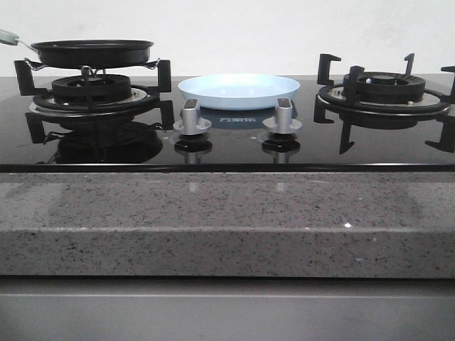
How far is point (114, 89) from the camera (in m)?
0.494
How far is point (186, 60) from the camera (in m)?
0.776
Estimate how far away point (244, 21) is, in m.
0.743
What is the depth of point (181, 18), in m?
0.745
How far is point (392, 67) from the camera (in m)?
0.771
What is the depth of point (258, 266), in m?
0.243
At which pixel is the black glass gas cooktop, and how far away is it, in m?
(237, 141), 0.849 m
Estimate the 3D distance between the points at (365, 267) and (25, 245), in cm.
23.4
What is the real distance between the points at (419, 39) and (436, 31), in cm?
3.5
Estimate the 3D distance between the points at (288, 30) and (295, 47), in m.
0.039
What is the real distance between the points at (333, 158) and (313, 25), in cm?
30.8
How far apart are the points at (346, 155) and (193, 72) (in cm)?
41.6
